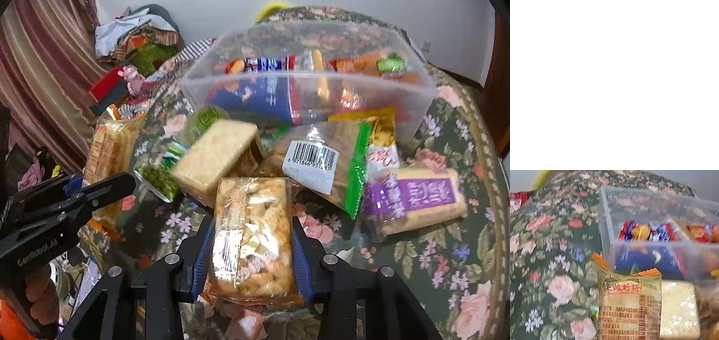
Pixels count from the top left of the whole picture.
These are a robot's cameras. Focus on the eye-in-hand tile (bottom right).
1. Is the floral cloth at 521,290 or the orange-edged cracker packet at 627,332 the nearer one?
The orange-edged cracker packet is nearer the lens.
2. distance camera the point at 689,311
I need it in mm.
Maybe 170 mm.
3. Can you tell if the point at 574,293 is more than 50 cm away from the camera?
No
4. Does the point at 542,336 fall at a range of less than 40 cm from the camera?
Yes
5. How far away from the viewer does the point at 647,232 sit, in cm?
Roughly 24.3 cm from the viewpoint.
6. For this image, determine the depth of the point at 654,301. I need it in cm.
9.9 cm from the camera.
